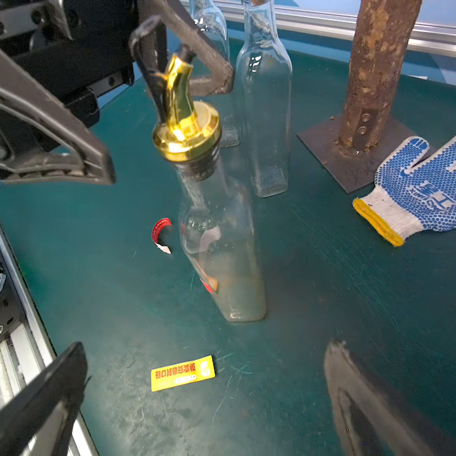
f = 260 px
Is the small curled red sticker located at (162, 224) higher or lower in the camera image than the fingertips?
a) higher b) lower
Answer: a
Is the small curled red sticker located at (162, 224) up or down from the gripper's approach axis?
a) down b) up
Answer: a
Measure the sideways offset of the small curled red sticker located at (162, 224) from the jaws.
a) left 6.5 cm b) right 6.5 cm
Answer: a
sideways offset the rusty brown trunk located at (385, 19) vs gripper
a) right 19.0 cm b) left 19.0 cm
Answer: a
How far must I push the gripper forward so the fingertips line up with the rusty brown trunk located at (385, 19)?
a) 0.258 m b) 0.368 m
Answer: a
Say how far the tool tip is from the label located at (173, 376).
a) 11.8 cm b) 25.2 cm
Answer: b
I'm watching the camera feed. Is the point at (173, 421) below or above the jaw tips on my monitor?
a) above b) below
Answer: b
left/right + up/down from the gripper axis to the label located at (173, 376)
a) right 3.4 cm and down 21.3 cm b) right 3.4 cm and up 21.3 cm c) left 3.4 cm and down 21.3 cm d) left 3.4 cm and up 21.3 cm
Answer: c
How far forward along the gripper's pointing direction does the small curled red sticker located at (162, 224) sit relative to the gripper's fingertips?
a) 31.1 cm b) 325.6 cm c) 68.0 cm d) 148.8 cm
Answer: a
